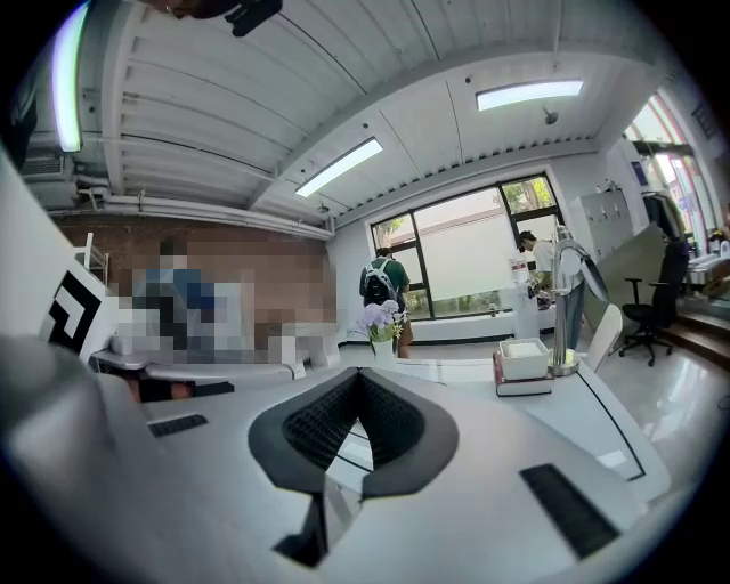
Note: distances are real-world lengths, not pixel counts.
Input: The point at (414, 286) to the point at (446, 201), how far? Answer in a sentence.
Output: My estimate is 1.70 m.
Input: Compute the depth of the point at (446, 201) in camera coordinates. Tell me briefly.
Output: Somewhere near 2.77 m.
Input: How far does the point at (438, 334) lie from the point of view of this shot? Tell me briefly.
Output: 2.78 m or so.
Input: the point at (216, 240) vs the point at (414, 286), which is further away
Answer in a sentence.
Output: The point at (414, 286) lies farther out.
Input: Which of these is closer to the viewer: the point at (366, 145) or the point at (488, 274)? Answer in a sentence.
Output: The point at (366, 145) is in front.
Input: The point at (225, 154) — depth? Answer in a sentence.
Output: It's about 1.34 m away.
Input: Could you tell me how far apart the point at (438, 334) and the point at (366, 145) really are? Answer in a sentence.
Output: I'd say 2.90 m.
